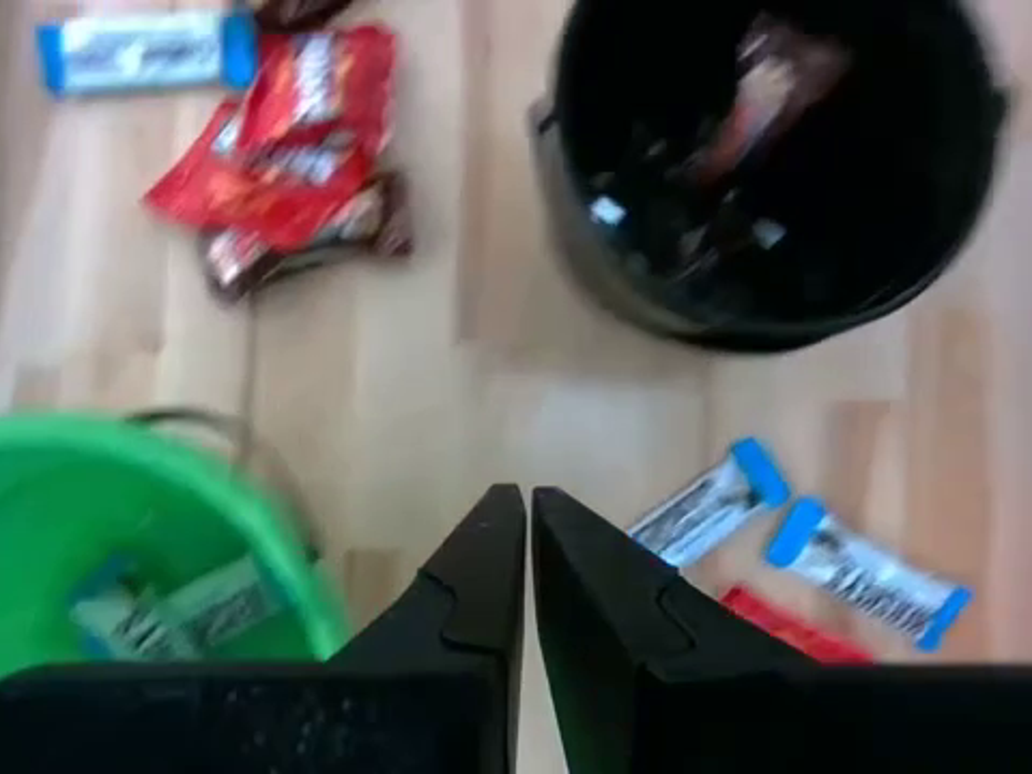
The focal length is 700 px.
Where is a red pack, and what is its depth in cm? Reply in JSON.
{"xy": [319, 97], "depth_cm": 29.8}
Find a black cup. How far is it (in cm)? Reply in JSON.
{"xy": [869, 181], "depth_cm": 27.3}
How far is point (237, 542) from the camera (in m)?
0.302
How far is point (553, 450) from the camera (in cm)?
32.2
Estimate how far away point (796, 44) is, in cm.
26.2
